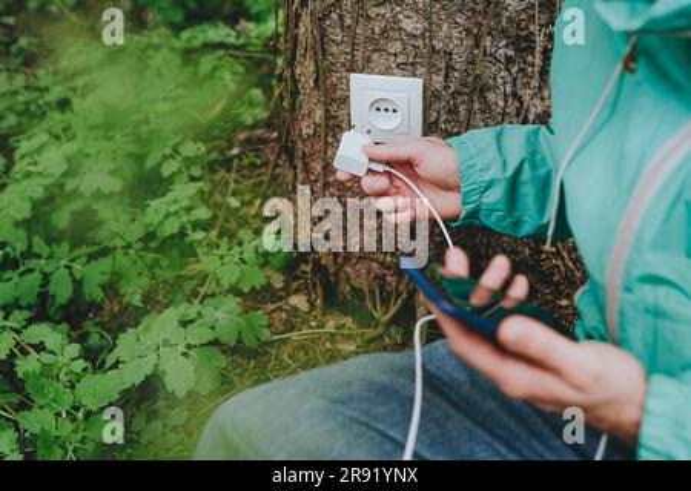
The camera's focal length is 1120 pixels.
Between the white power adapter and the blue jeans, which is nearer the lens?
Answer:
The blue jeans is the nearer one.
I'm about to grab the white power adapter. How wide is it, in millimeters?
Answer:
Around 33 mm across.
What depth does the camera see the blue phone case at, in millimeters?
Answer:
The camera is 931 mm from the blue phone case.
